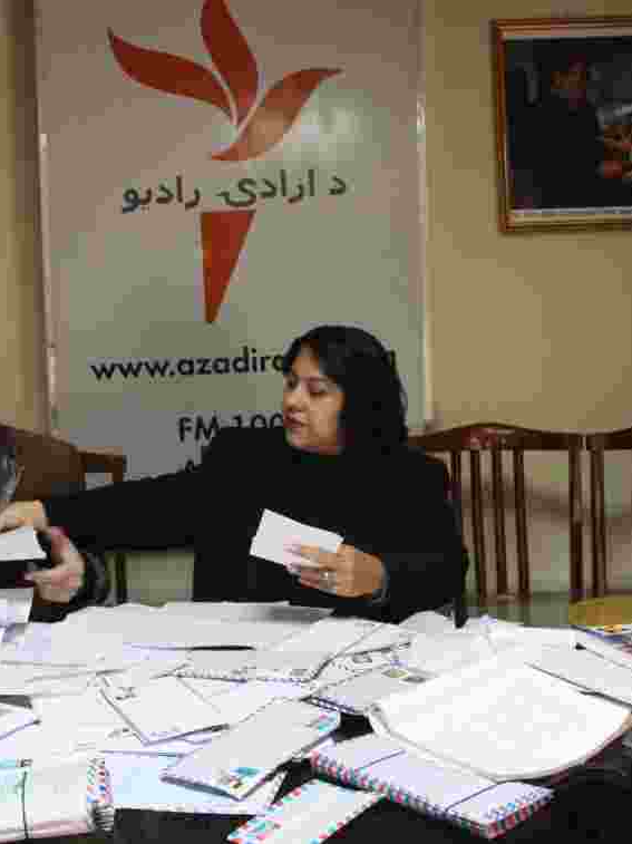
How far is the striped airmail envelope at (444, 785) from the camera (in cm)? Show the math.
Edge pixels: (315, 750), (530, 817)
True size ~ 27.1 cm
Size in the image = sqrt((530 - 315)**2 + (817 - 750)**2) = 225 px
Focal length ~ 980 px
Distance = focal length * true size / size in the image = 980 * 27.1 / 225 = 118.0 cm
